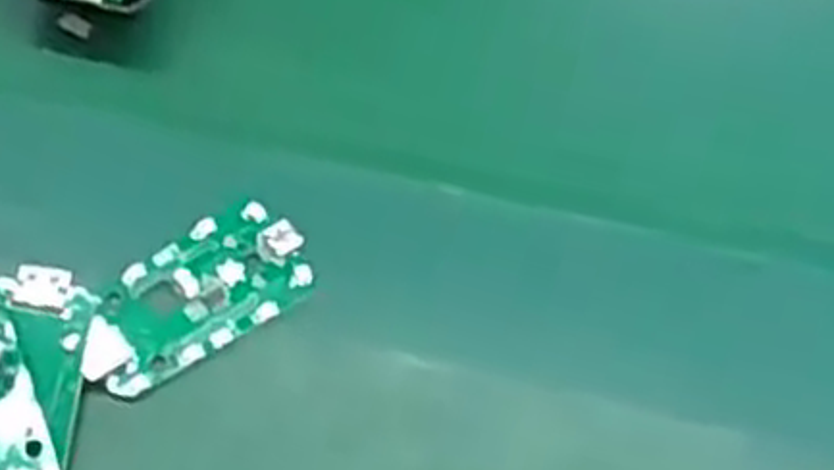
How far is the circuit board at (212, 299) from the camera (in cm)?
35.0
